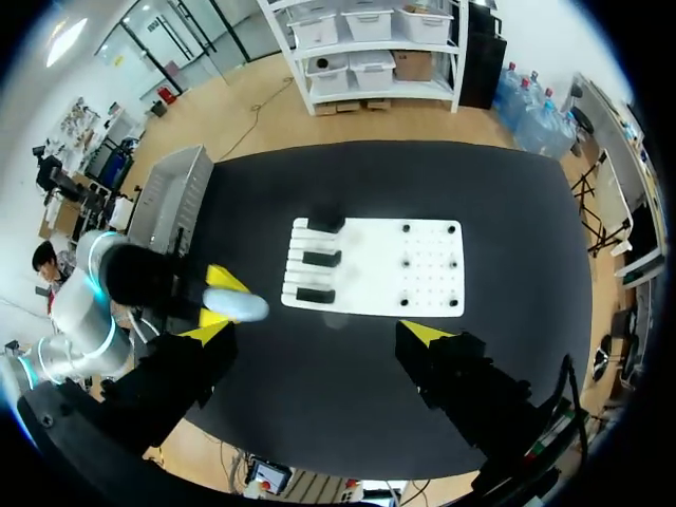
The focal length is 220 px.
lens-to-surface at (299,104) distance: 167.3cm
lens-to-surface at (329,368) distance: 31.7cm
lens-to-surface at (265,109) distance: 177.3cm
lens-to-surface at (361,227) distance: 37.0cm
